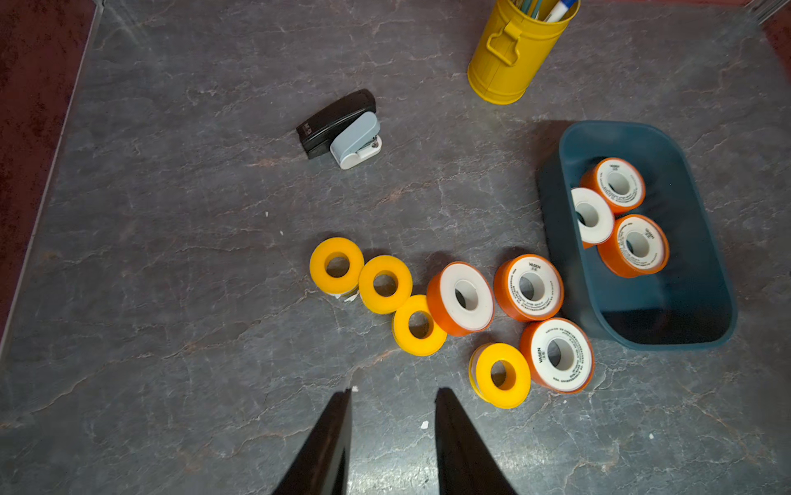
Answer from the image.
- Before approaching the yellow pen bucket at pixel <517, 42>, how far must I move horizontally and vertically to be lined up? Report lengths in mm. Roughly is fine.
- 145 mm right, 139 mm up
- From the fingertips, how far forward (along the gripper axis) is the labelled roll at pixel <567, 377>? Report lengths in mm. Roughly is fine.
- 139 mm
- Is the labelled roll at pixel <567, 377> sitting left or right of the fingertips?
- right
- tool tip to the teal storage box at pixel <674, 308>, distance please
Report lengths in mm. Roughly is fine.
- 416 mm
- Robot, how far forward along the gripper's pointing direction is the yellow pen bucket at pixel <517, 42> from your fingertips? Report lengths in mm. Roughly is fine.
- 322 mm
